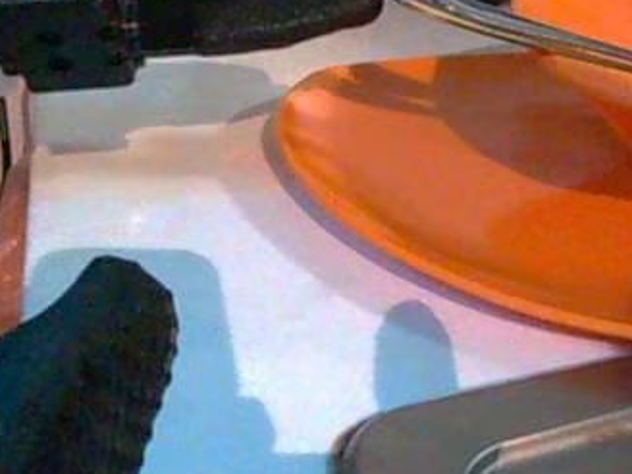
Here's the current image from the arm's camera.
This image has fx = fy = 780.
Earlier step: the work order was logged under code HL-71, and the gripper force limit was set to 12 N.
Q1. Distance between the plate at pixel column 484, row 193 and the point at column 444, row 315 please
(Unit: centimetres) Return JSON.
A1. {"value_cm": 6.5}

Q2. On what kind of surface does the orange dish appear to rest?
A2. The orange dish appears to rest on a pale, whitish surface.

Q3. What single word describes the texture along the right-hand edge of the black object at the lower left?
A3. Ridged

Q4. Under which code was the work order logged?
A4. HL-71

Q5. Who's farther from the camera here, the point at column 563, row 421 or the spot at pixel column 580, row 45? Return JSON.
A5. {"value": "spot at pixel column 580, row 45"}

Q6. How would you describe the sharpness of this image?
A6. Soft and slightly blurry

